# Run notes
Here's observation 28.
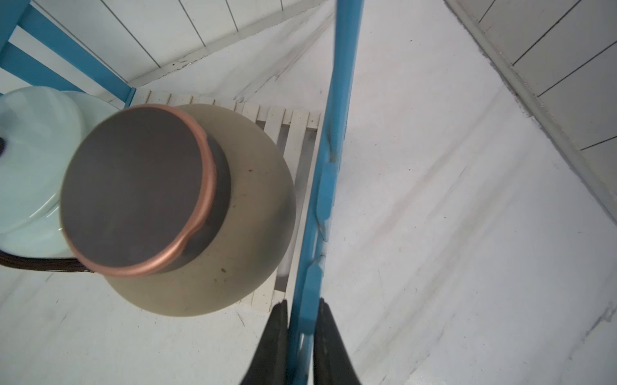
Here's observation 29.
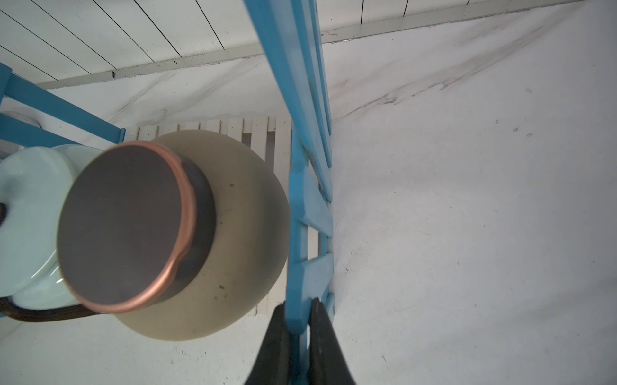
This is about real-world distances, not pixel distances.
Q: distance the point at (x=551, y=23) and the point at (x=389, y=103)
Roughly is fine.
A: 193 mm.
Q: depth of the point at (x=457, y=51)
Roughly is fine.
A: 256 mm.
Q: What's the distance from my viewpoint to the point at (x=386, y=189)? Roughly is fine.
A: 237 mm.
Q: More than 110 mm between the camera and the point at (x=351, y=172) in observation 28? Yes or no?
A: Yes.
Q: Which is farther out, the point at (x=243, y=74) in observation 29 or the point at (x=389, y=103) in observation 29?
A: The point at (x=243, y=74) in observation 29.
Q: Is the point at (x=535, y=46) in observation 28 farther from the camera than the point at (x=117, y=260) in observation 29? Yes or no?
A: Yes.
